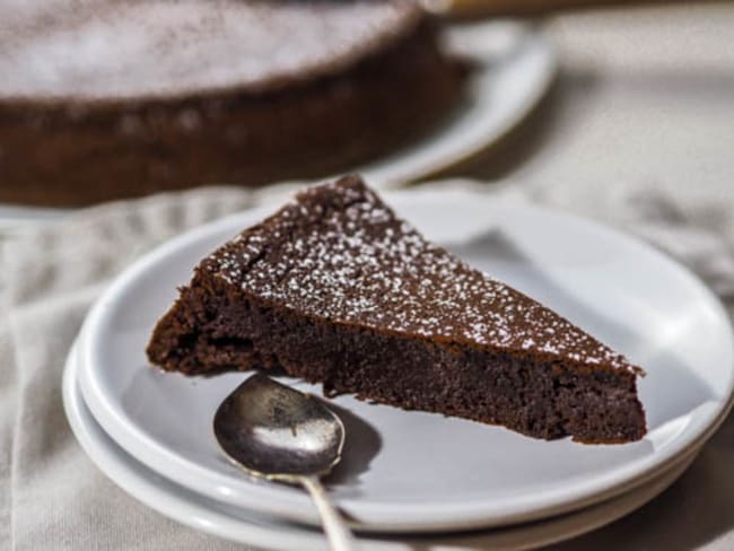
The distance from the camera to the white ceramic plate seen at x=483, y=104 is 641 millimetres.
